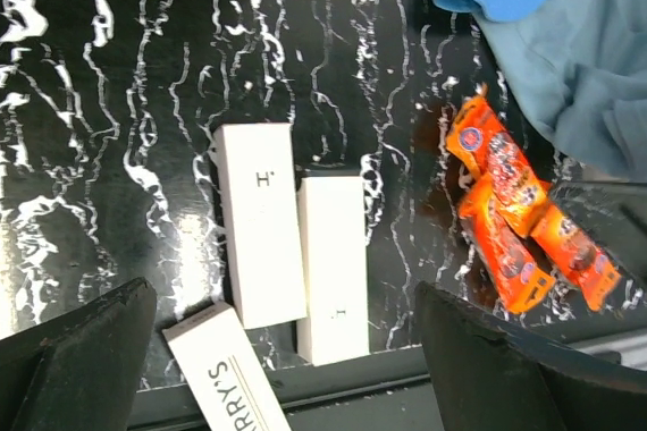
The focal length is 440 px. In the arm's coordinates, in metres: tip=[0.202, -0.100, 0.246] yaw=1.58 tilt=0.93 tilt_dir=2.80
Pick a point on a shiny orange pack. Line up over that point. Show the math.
Shiny orange pack: at (479, 140)
Spot straight below the gripper: (168, 251)
Offset right in the image ≈ 0.317 m
Offset up in the image ≈ 0.116 m
Image right, in the arm's axes = (cos(yaw), sin(yaw)) = (cos(1.58), sin(1.58)) = (-0.009, 1.000)
Image up, in the arm's axes = (-sin(yaw), cos(yaw)) = (-1.000, -0.009)
Move = offset right × image right + offset up × image up = 0.317 × (-0.009, 1.000) + 0.116 × (-1.000, -0.009) = (-0.119, 0.316) m
Target = tip + move = (0.202, -0.100) + (-0.119, 0.316) = (0.083, 0.216) m
Distance to move = √((-0.119)² + 0.316²) = 0.338 m
Lined up already (within 0.02 m)? 0.338 ≥ 0.02, so no
